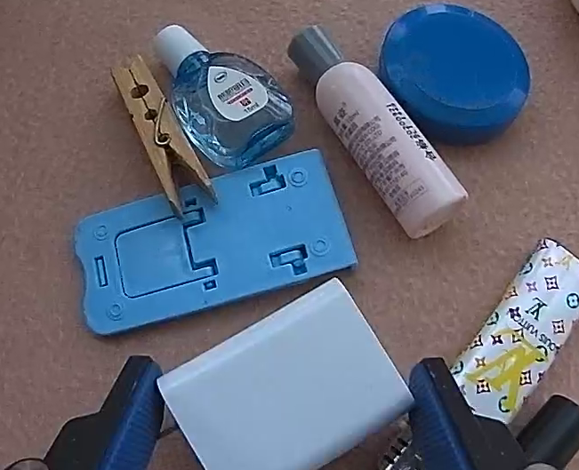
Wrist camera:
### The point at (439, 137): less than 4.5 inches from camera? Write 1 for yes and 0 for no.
0

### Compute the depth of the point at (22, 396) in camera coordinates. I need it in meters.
I'd say 0.142 meters.

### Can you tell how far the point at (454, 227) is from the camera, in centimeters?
It's about 15.8 centimeters away.

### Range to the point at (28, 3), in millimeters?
The point at (28, 3) sits about 191 millimeters away.

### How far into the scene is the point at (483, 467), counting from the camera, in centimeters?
It's about 7.9 centimeters away.

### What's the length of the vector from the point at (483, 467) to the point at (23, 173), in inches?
About 6.2 inches.

